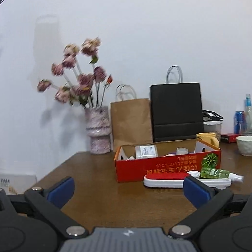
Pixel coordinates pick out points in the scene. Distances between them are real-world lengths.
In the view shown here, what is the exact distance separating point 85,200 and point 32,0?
1402mm

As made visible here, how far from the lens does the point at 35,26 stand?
39.25 inches

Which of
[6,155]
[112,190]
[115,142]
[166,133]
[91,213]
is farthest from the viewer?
[6,155]

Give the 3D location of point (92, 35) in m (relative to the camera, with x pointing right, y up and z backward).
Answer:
(-0.199, 0.542, -0.974)

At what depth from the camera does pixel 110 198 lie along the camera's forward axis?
42.8 cm

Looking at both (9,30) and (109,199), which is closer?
(109,199)

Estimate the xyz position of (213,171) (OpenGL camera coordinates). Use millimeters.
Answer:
(246, -126, -452)

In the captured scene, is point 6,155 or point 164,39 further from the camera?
point 6,155

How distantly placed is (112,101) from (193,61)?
51.6 centimetres

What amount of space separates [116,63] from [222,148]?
0.722 m

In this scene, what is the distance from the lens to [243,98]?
0.928 metres

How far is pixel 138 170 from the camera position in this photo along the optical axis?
0.514 m

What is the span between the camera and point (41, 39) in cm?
100.2

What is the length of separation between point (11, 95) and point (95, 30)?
0.705 meters

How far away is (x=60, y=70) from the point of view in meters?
0.813

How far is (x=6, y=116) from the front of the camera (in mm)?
1071

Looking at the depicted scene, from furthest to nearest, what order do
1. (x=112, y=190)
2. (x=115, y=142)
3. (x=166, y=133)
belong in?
(x=115, y=142) > (x=166, y=133) > (x=112, y=190)

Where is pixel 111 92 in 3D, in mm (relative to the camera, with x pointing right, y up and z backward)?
(-78, 185, -996)

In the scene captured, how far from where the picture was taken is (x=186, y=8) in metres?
0.906

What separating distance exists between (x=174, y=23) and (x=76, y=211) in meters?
1.059

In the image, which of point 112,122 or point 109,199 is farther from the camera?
point 112,122

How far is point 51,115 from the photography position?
104.1 centimetres

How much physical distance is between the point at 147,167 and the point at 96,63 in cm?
71.3
